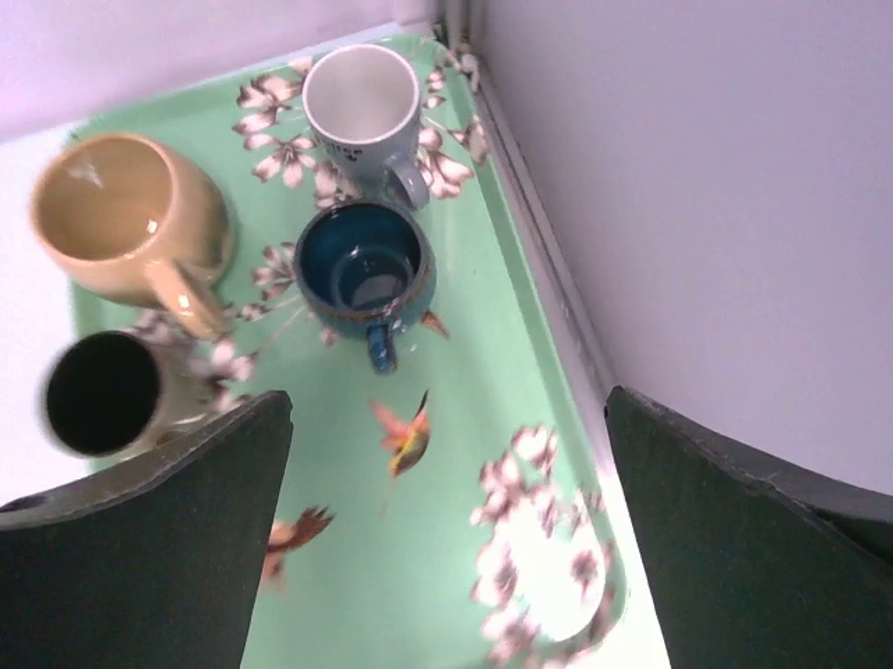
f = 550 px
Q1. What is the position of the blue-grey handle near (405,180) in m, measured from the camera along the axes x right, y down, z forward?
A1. (-0.028, -0.094, 0.325)

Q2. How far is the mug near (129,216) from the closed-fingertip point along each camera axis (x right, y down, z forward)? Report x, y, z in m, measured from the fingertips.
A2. (-0.213, -0.097, 0.207)

